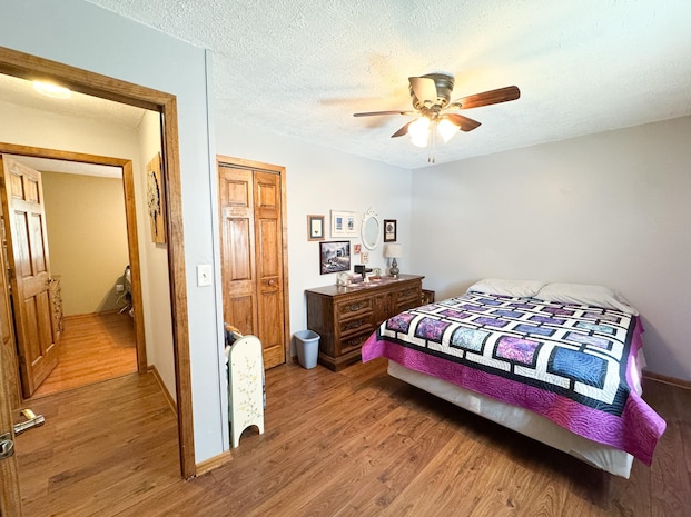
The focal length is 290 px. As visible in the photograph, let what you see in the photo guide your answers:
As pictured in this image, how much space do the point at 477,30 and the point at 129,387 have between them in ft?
12.4

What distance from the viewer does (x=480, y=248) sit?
400cm

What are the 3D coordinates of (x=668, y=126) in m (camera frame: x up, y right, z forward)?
(1.22, 2.97, 2.73)

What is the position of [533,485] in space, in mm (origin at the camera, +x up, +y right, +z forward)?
(-1288, 1067, 1667)

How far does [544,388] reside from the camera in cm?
177

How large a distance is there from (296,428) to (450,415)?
3.93ft

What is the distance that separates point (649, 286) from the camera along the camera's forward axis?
113 inches

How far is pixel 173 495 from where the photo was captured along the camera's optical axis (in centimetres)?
162

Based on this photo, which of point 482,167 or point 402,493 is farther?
point 482,167

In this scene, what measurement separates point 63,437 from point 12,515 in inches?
78.9

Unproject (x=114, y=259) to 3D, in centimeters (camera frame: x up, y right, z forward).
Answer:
(-2, -422, 537)

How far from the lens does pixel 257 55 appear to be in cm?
172

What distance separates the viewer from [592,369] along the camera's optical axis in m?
1.68

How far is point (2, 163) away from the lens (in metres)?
2.29

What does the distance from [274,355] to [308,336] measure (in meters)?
0.41

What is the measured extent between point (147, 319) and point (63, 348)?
5.59 ft

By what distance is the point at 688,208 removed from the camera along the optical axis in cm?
267

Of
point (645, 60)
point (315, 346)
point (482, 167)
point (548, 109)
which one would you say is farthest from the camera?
point (482, 167)

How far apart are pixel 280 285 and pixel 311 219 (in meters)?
0.81

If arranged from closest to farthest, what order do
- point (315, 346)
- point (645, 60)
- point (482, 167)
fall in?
point (645, 60), point (315, 346), point (482, 167)

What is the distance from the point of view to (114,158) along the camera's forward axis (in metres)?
2.72

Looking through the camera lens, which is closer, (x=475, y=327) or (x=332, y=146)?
(x=475, y=327)

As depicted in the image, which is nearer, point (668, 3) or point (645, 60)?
point (668, 3)
